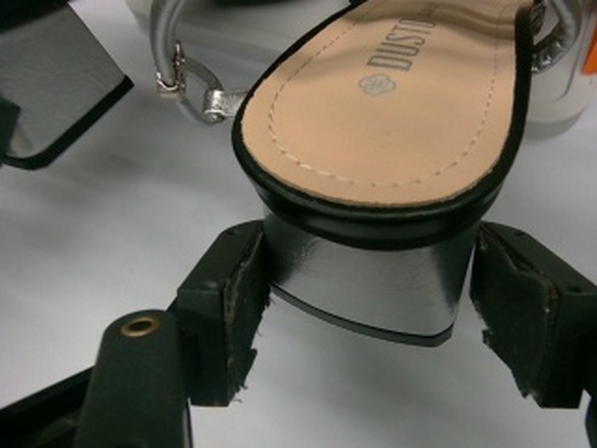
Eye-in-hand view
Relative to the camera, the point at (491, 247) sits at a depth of 8 centimeters.
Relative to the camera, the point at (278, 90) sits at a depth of 8 centimeters.
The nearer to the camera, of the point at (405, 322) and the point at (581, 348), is the point at (581, 348).
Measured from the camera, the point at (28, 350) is 17 centimeters away.
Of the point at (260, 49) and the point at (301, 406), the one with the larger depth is the point at (260, 49).
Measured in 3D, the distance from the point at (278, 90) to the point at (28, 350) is 16 centimeters.
